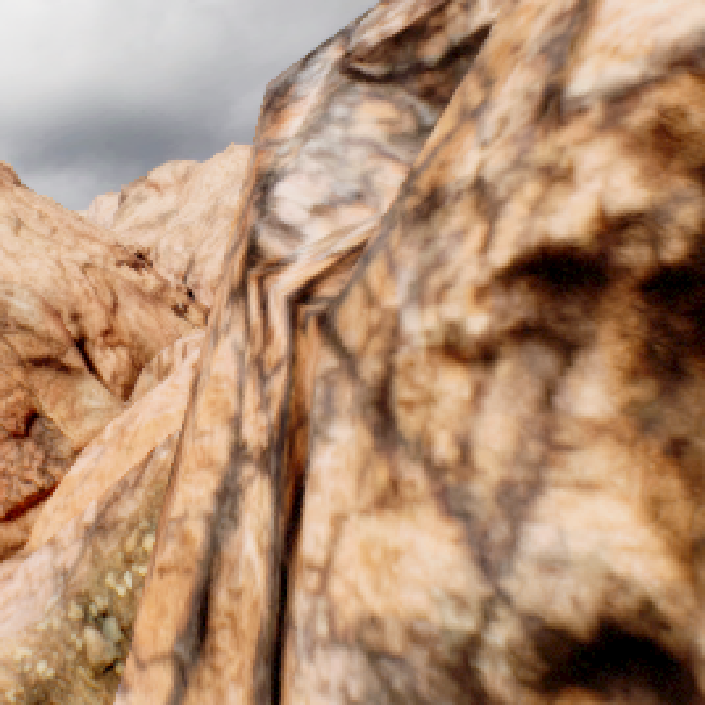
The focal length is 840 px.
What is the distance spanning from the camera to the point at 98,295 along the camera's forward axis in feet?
80.4

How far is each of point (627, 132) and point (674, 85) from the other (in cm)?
22

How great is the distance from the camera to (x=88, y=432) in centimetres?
1973

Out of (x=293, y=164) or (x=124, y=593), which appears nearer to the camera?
(x=293, y=164)

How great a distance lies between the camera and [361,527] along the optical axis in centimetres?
388

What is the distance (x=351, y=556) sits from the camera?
3.89 m

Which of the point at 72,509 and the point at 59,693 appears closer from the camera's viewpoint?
the point at 59,693

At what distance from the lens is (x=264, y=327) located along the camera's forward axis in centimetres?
532

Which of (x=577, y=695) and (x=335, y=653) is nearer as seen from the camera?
(x=577, y=695)

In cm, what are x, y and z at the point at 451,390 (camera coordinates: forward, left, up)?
(366, -36, -12)

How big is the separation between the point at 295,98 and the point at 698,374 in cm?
483

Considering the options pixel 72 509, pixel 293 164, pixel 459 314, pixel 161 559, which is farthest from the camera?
pixel 72 509

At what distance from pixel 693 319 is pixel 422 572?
138cm

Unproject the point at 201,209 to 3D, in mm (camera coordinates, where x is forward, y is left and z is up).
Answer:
(67460, 12378, 11720)

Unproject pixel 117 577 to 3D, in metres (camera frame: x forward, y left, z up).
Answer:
(13.07, 3.61, -3.33)

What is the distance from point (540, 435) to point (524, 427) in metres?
0.06

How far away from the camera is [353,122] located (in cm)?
671

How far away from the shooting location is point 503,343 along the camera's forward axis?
3511 mm

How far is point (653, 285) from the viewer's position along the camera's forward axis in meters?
3.24

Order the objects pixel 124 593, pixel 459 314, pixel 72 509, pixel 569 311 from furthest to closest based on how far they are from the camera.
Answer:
pixel 72 509, pixel 124 593, pixel 459 314, pixel 569 311

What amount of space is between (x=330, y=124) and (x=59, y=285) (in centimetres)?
1892

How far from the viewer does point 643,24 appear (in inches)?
130

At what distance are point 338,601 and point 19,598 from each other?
12.3m
